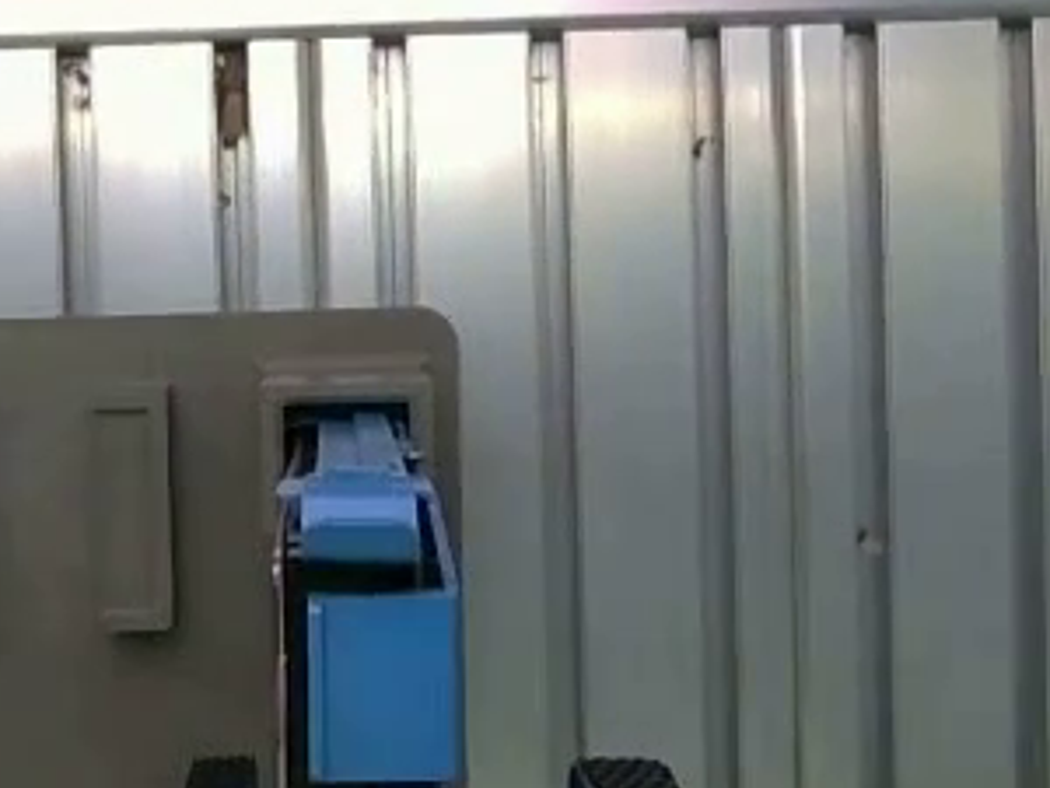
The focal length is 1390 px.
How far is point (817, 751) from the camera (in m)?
0.353
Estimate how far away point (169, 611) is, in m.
0.332
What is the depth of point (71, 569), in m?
0.341
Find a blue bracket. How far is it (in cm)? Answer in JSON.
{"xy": [362, 516], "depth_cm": 19.0}
